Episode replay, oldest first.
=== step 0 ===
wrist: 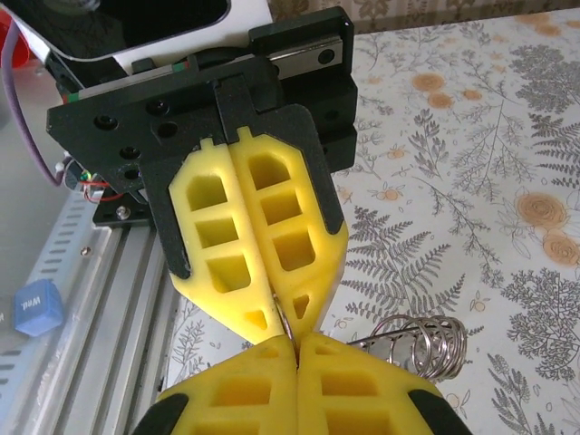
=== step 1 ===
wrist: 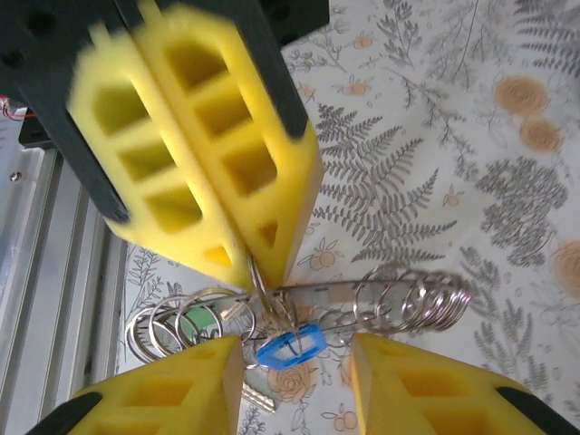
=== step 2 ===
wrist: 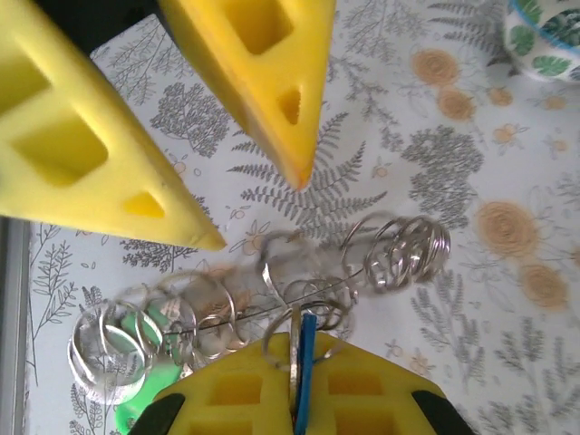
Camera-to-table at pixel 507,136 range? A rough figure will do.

Somewhere near 0.27 metres.

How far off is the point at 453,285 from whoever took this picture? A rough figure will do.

Its depth is about 0.22 metres.

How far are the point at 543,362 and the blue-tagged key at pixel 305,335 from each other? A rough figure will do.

Looks like 0.20 metres.

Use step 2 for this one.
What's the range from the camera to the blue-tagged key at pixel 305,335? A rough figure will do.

0.07 metres or so.

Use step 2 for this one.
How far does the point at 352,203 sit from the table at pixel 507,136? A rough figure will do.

Close to 0.14 metres.

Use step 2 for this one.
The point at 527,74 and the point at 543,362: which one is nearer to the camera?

It looks like the point at 543,362 is nearer.

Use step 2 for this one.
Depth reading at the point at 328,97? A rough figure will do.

0.28 metres, roughly.

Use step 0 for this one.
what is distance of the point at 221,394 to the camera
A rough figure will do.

Roughly 0.07 metres.

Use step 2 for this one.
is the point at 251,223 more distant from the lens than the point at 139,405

yes

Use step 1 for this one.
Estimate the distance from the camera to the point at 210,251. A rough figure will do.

About 0.08 metres from the camera.

